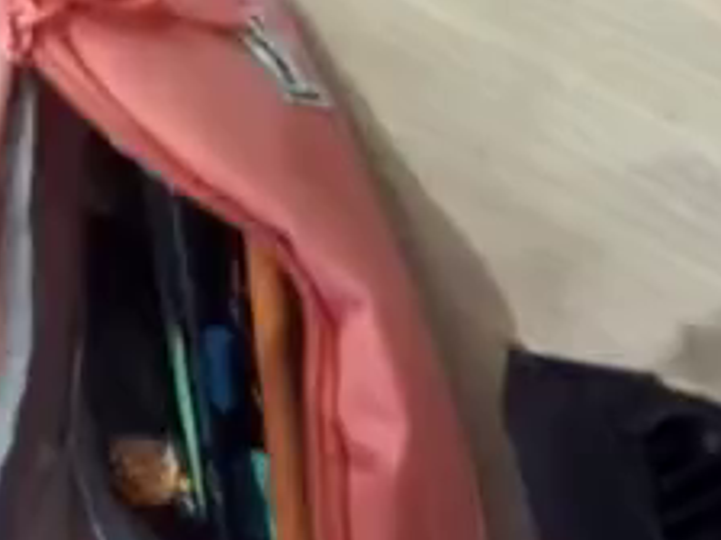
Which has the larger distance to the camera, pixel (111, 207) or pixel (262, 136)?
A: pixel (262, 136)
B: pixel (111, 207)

B: pixel (111, 207)

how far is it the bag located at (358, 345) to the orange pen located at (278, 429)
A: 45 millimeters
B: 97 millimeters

A: 45 millimeters

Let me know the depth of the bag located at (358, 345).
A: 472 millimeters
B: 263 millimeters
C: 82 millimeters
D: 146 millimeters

B: 263 millimeters

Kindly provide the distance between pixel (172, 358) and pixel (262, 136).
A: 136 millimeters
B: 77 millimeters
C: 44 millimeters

B: 77 millimeters

